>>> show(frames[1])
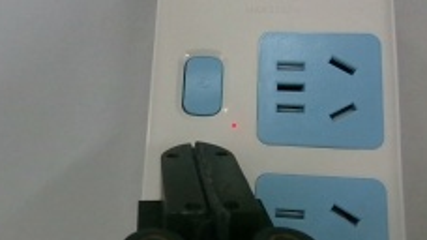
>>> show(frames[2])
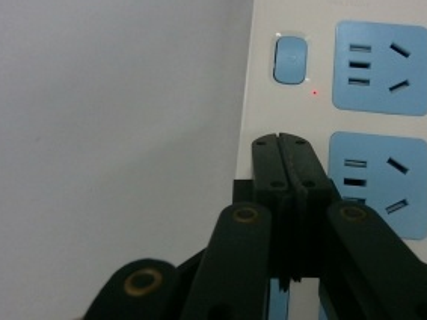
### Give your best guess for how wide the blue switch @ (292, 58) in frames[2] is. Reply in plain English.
The blue switch @ (292, 58) in frames[2] has a width of 11 millimetres.

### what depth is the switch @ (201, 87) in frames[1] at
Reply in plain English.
The estimated depth of the switch @ (201, 87) in frames[1] from the camera is 123 millimetres.

